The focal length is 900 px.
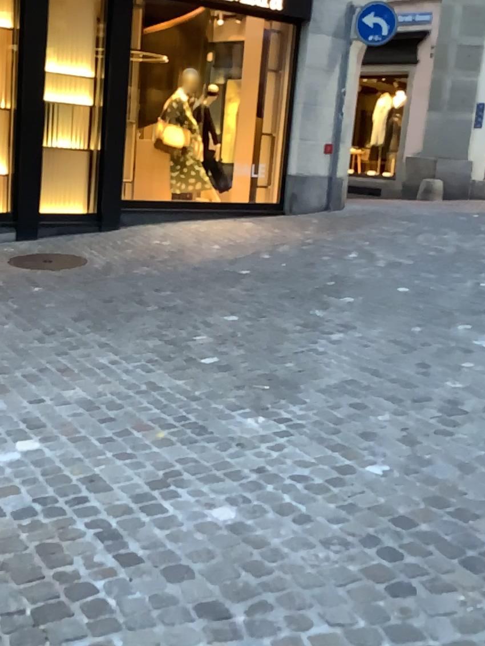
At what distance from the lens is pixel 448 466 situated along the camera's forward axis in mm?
3529

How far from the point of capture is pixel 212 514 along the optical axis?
3.10 m

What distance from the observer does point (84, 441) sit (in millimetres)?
3794

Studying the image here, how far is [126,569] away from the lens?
273 cm

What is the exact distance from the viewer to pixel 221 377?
4.68 metres

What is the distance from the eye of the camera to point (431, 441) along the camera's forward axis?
12.5 feet

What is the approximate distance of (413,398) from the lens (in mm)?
4371

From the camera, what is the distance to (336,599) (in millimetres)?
2578

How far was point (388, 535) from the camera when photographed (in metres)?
2.96
